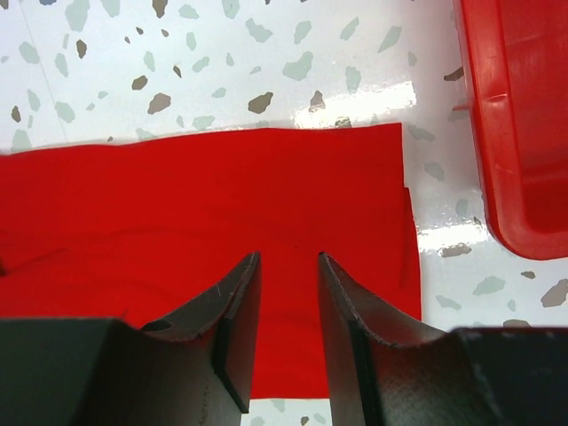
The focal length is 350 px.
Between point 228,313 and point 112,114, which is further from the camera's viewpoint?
point 112,114

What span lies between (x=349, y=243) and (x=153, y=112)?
0.171 m

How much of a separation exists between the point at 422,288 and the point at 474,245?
0.045m

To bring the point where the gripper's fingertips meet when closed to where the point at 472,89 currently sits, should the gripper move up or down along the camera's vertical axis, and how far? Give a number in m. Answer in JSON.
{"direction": "up", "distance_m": 0.072}

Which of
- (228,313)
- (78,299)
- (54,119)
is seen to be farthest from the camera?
(78,299)

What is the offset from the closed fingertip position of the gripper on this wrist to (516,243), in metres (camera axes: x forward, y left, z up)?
(0.003, -0.101, 0.007)

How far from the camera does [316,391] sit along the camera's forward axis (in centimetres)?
27.6

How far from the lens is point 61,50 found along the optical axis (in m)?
0.259

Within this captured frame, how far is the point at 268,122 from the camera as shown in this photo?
0.792 ft

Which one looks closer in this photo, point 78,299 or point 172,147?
point 172,147

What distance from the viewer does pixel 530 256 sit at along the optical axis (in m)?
0.153

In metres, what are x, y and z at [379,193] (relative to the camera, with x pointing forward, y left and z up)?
(0.230, -0.058, 0.016)

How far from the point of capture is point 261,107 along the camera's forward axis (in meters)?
0.240

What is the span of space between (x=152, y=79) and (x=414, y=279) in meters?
0.234

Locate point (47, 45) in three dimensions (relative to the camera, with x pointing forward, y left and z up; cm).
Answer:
(26.0, 18.4, 13.0)

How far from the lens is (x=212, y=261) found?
26.7 cm

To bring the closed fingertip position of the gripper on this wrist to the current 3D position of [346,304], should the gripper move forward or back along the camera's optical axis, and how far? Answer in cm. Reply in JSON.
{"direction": "back", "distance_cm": 6.1}

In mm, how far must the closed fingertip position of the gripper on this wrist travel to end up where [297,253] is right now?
103

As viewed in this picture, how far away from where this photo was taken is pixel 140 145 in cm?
25.7

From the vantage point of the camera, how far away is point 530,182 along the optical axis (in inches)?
8.30

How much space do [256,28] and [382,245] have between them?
16.7 centimetres

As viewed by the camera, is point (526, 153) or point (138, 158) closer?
point (526, 153)

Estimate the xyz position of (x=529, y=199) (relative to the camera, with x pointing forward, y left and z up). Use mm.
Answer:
(197, -136, 11)

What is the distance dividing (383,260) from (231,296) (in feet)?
0.542

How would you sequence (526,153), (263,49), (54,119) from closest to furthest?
1. (526,153)
2. (263,49)
3. (54,119)

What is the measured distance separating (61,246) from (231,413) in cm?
27.7

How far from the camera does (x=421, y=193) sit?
232 mm
